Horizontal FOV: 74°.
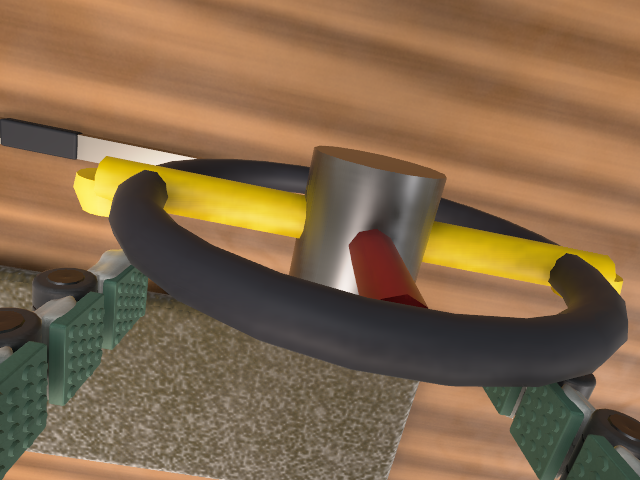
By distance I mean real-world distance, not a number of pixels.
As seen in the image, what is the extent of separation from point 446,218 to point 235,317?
16.6cm

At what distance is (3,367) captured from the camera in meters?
0.079

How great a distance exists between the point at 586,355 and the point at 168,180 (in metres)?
0.142

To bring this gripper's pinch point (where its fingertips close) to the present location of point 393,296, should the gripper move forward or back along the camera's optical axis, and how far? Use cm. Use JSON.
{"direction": "back", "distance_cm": 4.9}

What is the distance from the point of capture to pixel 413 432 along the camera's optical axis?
39.3 centimetres

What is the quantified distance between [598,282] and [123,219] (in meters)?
0.149

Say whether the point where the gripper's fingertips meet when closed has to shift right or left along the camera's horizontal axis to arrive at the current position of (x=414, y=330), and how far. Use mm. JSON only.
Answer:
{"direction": "right", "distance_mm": 20}

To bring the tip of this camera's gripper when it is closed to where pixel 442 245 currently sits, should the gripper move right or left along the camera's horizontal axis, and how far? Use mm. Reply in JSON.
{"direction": "right", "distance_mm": 48}

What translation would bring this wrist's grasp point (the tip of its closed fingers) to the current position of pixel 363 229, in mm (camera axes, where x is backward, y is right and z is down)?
(1, 15, -29)

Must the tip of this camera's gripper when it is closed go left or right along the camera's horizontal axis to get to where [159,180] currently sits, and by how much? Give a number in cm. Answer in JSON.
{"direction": "left", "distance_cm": 5.8}

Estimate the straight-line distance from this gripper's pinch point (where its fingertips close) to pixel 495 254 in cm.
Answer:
7.5

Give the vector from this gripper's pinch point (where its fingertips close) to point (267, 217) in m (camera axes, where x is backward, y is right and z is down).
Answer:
(-0.015, -0.020, -0.034)

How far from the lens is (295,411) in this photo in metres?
0.353

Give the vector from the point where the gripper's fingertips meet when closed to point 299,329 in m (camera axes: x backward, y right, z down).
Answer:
(0.061, -0.004, -0.007)

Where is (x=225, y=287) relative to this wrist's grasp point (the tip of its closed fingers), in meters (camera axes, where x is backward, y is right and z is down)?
(0.056, -0.020, -0.015)

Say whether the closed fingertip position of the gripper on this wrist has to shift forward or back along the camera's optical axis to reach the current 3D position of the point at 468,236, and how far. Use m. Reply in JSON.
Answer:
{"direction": "forward", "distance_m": 0.021}

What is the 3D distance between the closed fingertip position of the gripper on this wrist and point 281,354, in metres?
0.202

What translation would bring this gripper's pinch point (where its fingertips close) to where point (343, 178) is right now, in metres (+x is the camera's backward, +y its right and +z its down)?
(0.002, 0.008, -0.047)

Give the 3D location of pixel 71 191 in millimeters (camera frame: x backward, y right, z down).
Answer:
(-319, -185, -36)

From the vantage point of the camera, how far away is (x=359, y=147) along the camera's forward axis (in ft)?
1.019
